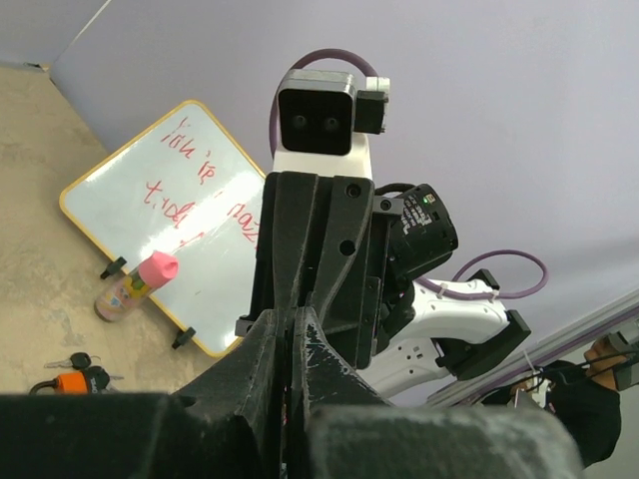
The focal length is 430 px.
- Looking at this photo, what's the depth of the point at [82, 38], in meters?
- Approximately 0.842 m.
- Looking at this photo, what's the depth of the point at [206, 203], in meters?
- Approximately 0.704 m.
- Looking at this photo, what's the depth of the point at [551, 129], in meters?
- Approximately 0.744 m.
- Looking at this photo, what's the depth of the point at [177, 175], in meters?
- Approximately 0.689 m.
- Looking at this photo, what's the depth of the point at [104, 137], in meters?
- Approximately 0.856 m.
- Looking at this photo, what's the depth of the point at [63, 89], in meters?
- Approximately 0.871 m.
